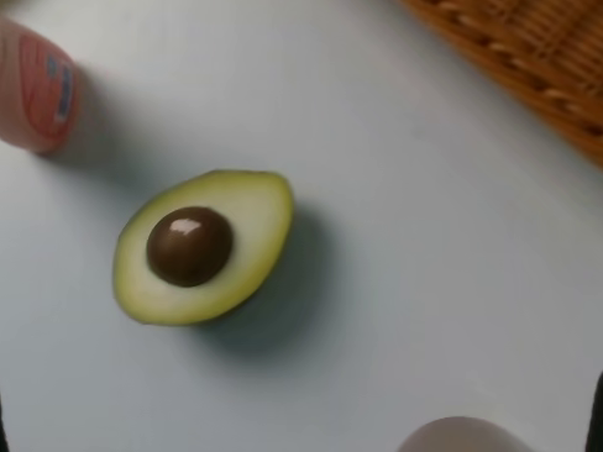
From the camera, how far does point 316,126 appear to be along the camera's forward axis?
0.356 m

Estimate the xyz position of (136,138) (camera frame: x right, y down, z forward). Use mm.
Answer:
(-80, -42, 363)

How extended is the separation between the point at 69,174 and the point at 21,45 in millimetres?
85

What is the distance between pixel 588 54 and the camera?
0.309 metres

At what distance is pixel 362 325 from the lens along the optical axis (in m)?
0.353

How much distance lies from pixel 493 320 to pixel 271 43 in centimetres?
16.6

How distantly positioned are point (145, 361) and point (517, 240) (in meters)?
0.184

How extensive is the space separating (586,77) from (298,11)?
5.21 inches

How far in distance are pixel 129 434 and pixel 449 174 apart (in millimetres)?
195

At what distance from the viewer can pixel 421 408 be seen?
35.0 cm

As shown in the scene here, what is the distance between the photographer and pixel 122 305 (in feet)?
1.080

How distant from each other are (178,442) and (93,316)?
0.237 ft

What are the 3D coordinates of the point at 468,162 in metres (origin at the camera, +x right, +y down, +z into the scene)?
(0.077, -0.030, 0.352)

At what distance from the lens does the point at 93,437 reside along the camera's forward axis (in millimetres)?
362

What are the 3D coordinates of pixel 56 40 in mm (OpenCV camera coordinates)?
(-121, -92, 366)

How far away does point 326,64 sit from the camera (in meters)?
0.356

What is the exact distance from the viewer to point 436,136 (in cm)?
35.2

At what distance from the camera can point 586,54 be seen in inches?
12.18
